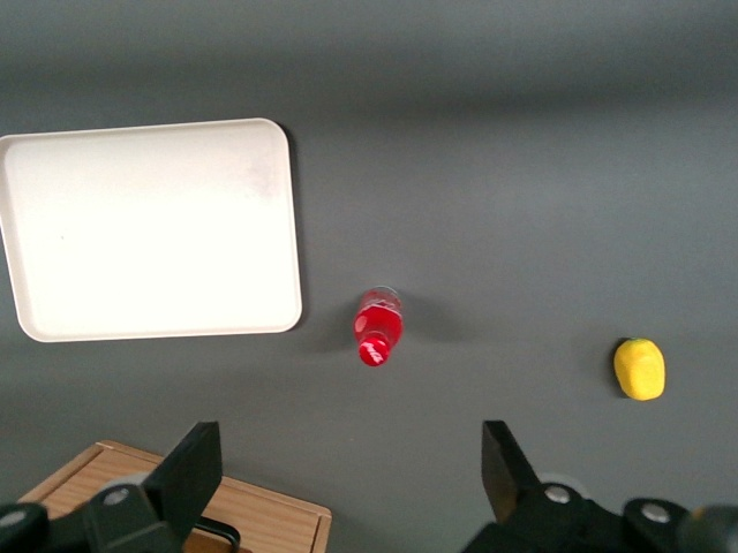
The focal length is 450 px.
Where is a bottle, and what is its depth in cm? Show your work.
Position in the image: (377, 324)
Opposite edges: (353, 326), (403, 326)
Span in the image = 403 − 353 = 50 px
Physical span ≈ 5.1 cm
Depth = focal length × physical span ÷ span in the image = 450 × 5.1 ÷ 50 = 45.9 cm
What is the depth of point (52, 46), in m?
0.534
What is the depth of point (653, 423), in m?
0.591
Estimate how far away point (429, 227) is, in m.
0.556
